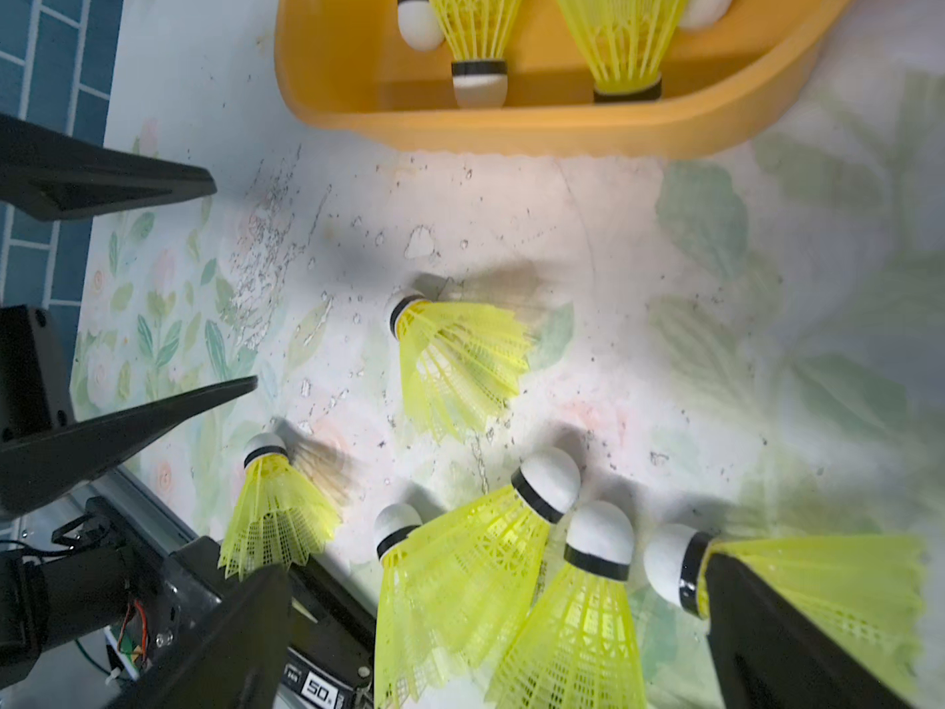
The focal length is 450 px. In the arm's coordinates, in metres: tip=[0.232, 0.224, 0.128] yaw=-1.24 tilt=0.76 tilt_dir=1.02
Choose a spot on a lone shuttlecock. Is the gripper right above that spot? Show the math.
Lone shuttlecock: at (462, 359)
Spot straight below the gripper: (629, 472)
Error right in the image ≈ -0.075 m
Error up in the image ≈ 0.046 m
Image right, in the arm's axes = (cos(yaw), sin(yaw)) = (cos(-1.24), sin(-1.24)) = (0.325, -0.946)
Image up, in the arm's axes = (-sin(yaw), cos(yaw)) = (0.946, 0.325)
Move = error right · image right + error up · image up = -0.075 · (0.325, -0.946) + 0.046 · (0.946, 0.325) = (0.019, 0.086) m
New position = tip + move = (0.232, 0.224) + (0.019, 0.086) = (0.251, 0.310) m
Length of the move = √(0.019² + 0.086²) = 0.088 m
Lined up (within 0.02 m)? 0.088 ≥ 0.02, so no
